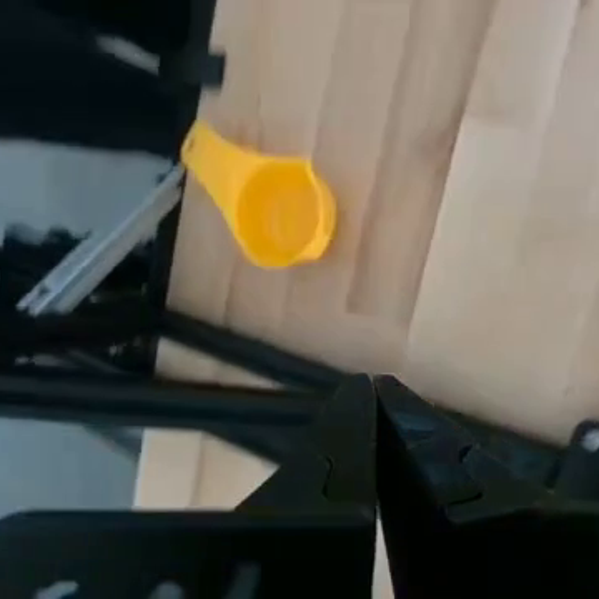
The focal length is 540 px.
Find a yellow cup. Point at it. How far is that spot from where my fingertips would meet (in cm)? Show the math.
Where the fingertips would meet: at (374, 395), depth ≈ 10.9 cm
Yellow cup: at (273, 200), depth ≈ 33.6 cm
Ahead = object depth − fingertip depth = 33.6 − 10.9 = 22.7 cm
Right of the fingertips ≈ -4.0 cm
Down from the fingertips ≈ -8.2 cm
Total distance = √(ahead² + right² + down²) = √(22.7² + (-4.0)² + (-8.2)²) = 24.5 cm
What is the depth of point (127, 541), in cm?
3.5
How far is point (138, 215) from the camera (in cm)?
37.9
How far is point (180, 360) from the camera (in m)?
0.399
